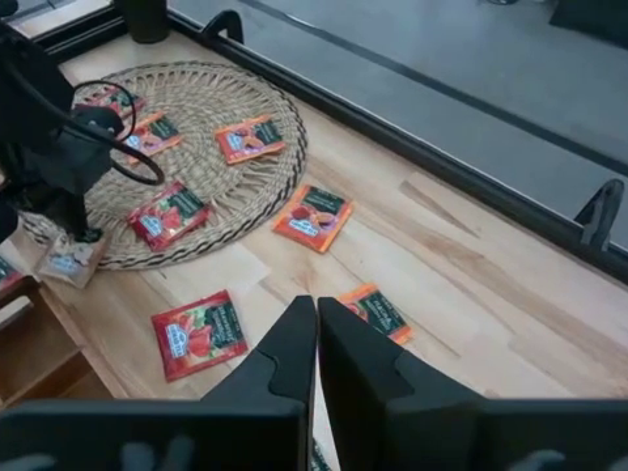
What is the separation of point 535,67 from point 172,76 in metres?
2.111

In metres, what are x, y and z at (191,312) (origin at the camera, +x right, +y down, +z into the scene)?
(-0.116, 0.072, 0.394)

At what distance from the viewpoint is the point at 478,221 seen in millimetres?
479

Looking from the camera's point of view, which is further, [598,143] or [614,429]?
[598,143]

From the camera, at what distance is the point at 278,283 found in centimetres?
42.0

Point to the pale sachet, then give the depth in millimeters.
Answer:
(62, 267), 407 millimeters

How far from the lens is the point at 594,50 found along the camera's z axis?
227.7cm

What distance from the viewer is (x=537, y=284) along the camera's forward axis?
0.435 meters

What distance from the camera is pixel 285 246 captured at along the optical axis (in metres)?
0.447

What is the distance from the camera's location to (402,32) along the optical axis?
7.806 ft

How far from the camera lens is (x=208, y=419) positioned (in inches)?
1.37

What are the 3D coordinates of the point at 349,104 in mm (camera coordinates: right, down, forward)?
(46, -173, 568)

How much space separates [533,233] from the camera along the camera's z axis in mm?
472

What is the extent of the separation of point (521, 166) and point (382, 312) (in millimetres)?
1600

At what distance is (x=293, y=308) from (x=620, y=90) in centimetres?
251.7

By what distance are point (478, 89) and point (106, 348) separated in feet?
6.878

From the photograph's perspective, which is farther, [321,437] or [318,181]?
[318,181]
